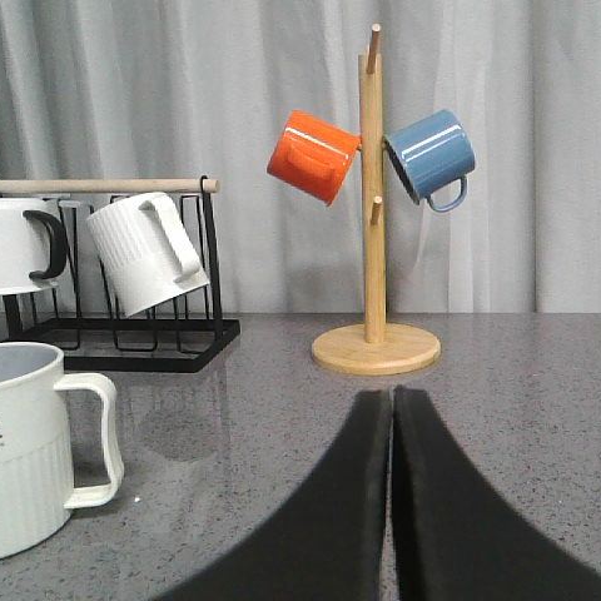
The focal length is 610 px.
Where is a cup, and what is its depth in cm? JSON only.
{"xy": [35, 495], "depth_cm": 33.0}
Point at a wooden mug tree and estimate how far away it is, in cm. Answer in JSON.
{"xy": [374, 347], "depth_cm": 64.0}
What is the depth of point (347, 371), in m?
0.598
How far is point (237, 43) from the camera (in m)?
0.762
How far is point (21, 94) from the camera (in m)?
0.772
